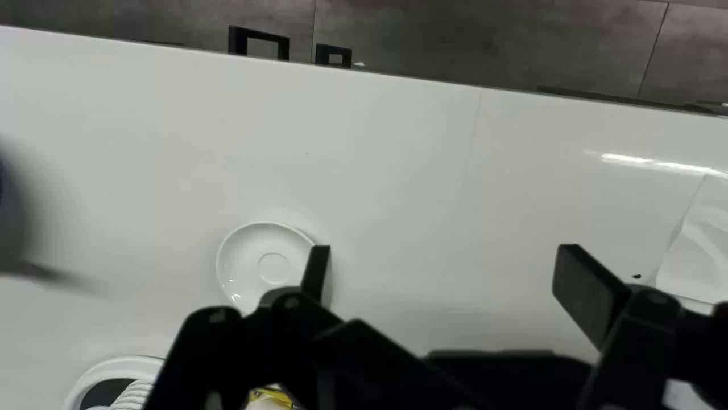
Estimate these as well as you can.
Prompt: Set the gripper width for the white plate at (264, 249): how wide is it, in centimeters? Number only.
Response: 11.1

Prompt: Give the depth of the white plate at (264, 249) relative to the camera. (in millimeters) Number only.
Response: 451

